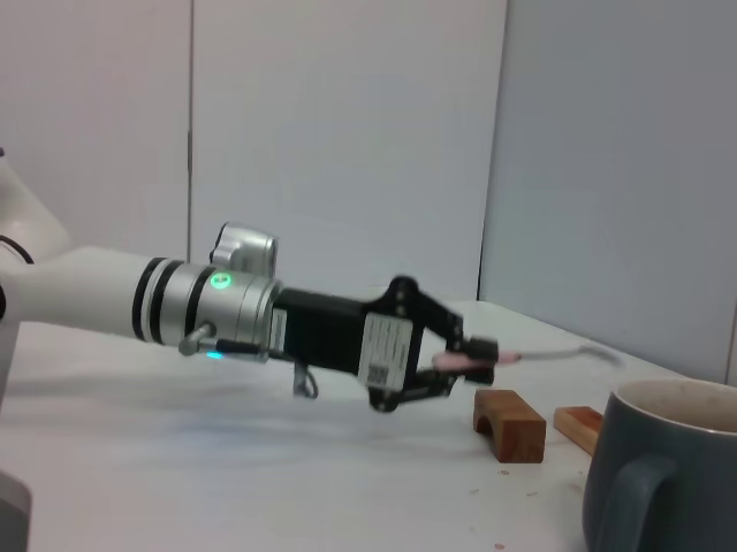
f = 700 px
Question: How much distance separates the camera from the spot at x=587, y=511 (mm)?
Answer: About 333mm from the camera.

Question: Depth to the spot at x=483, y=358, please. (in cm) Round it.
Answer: About 45cm.

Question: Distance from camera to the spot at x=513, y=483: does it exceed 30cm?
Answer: yep

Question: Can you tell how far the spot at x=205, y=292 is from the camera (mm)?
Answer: It's about 438mm away.

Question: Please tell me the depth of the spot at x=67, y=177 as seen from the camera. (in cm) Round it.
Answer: Approximately 77cm.

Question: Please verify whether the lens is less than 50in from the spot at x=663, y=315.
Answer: yep

